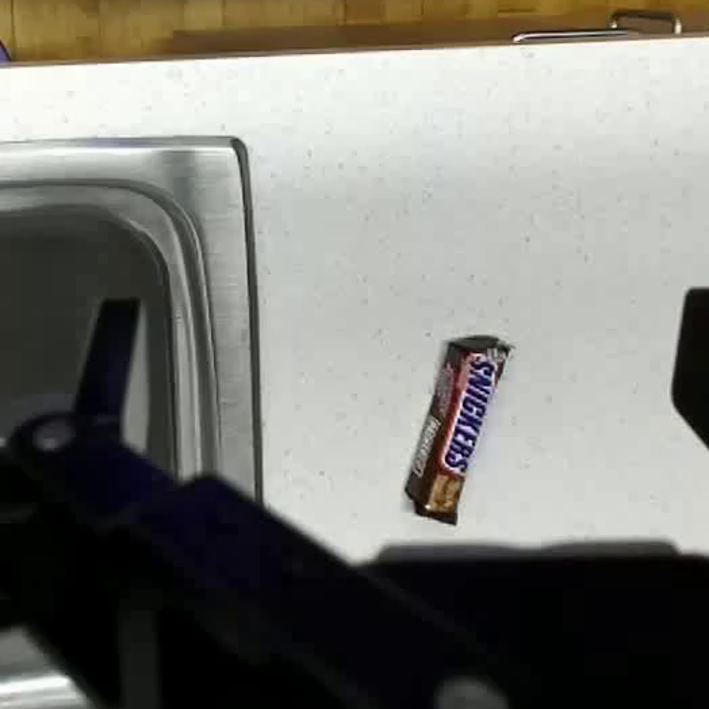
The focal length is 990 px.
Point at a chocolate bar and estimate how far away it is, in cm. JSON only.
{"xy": [471, 364], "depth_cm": 58.2}
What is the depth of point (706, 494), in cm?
65.9
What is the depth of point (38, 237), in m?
0.672
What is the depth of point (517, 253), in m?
0.594
